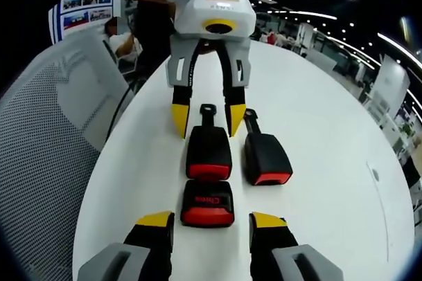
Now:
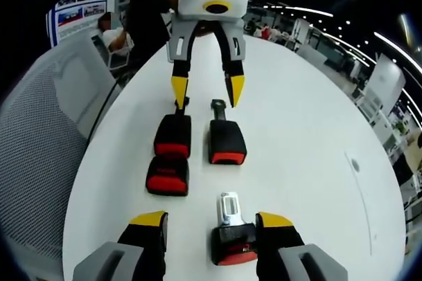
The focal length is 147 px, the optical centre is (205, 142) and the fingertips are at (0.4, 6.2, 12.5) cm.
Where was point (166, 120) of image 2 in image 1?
[195, 133]
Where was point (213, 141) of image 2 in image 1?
[255, 160]
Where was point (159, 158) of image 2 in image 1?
[194, 181]
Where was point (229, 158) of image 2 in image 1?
[274, 178]
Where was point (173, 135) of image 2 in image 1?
[207, 153]
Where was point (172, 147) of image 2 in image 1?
[209, 169]
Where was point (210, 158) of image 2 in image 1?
[251, 178]
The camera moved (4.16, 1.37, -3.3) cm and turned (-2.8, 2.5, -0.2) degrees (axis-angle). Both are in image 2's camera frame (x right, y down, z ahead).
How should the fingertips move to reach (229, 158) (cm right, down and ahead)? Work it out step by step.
In image 1: (274, 178)
Lens distortion: too large to triangulate
Estimated depth ≈ 19.6 cm
Right of the camera = (x - centre x) × depth / focal length = (229 - 205) × 19.6 / 147 = 3.2 cm
Down from the camera = (y - centre y) × depth / focal length = (158 - 142) × 19.6 / 147 = 2.1 cm
Offset = (right, down, depth) - fingertips = (3.2, 2.1, 19.6) - (0.4, 6.2, 12.5) = (2.8, -4.1, 7.1) cm
Between the fingers? no
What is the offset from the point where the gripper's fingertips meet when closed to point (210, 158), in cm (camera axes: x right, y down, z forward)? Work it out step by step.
In image 1: (251, 178)
Lens distortion: too large to triangulate
Estimated depth ≈ 20.0 cm
Right of the camera = (x - centre x) × depth / focal length = (210 - 205) × 20.0 / 147 = 0.7 cm
Down from the camera = (y - centre y) × depth / focal length = (158 - 142) × 20.0 / 147 = 2.2 cm
Offset = (right, down, depth) - fingertips = (0.7, 2.2, 20.0) - (0.4, 6.2, 12.5) = (0.3, -4.0, 7.5) cm
Between the fingers? no
